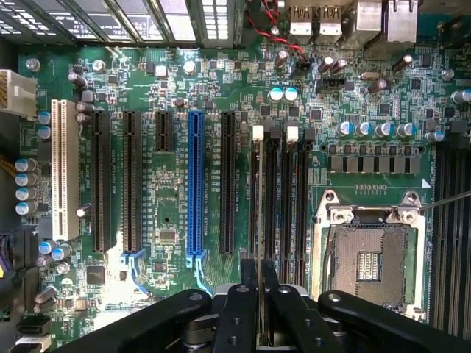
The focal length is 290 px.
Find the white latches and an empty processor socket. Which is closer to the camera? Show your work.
White latches: pixel (257, 132), depth ≈ 17.3 cm
Empty processor socket: pixel (372, 257), depth ≈ 19.4 cm
Depths: 17.3 < 19.4
Answer: white latches
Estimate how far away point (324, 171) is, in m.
0.192
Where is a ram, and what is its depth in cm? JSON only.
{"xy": [257, 193], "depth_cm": 19.0}
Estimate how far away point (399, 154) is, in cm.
19.3
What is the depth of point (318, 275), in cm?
19.3
